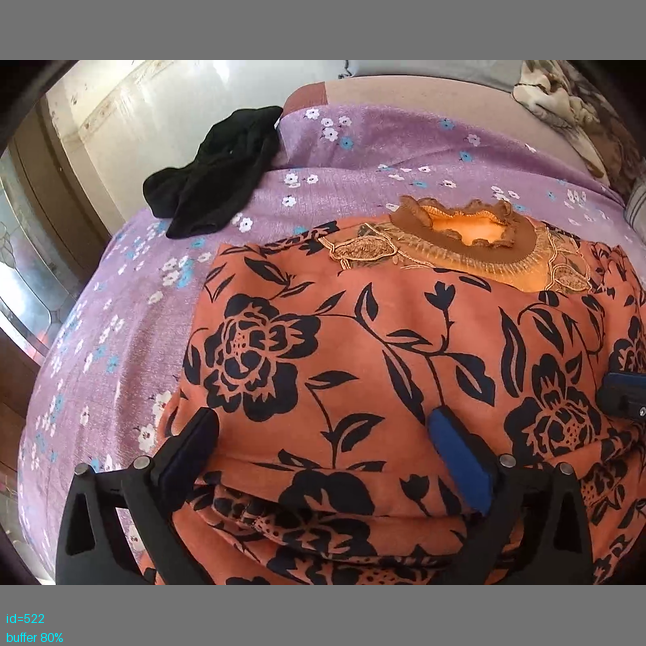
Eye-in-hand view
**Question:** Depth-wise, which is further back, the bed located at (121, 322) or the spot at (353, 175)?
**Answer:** The spot at (353, 175), by depth.

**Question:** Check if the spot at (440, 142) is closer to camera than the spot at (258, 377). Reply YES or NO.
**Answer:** NO

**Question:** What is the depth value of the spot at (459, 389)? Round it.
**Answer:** 10 centimeters from the camera.

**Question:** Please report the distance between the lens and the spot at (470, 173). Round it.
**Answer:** About 27 centimeters.

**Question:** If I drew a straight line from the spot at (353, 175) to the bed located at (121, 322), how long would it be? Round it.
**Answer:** They're about 36 centimeters apart.

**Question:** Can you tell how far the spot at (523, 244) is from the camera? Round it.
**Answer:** It's about 16 centimeters away.

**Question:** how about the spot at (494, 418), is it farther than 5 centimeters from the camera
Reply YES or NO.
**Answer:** YES

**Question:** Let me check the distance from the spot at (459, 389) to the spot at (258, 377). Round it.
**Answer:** approx 10 centimeters

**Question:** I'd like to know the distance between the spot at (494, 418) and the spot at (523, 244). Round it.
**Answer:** The distance is about 19 centimeters.

